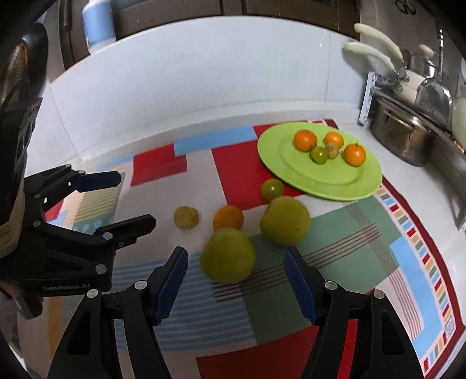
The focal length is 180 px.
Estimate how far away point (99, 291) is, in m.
0.061
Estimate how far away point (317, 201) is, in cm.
21.8
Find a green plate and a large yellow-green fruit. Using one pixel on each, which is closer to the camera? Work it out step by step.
Green plate: pixel (334, 180), depth ≈ 23.5 cm
Large yellow-green fruit: pixel (227, 261), depth ≈ 13.3 cm
Comparison: 13.3 < 23.5
Closer: large yellow-green fruit
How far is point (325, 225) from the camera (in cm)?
19.2
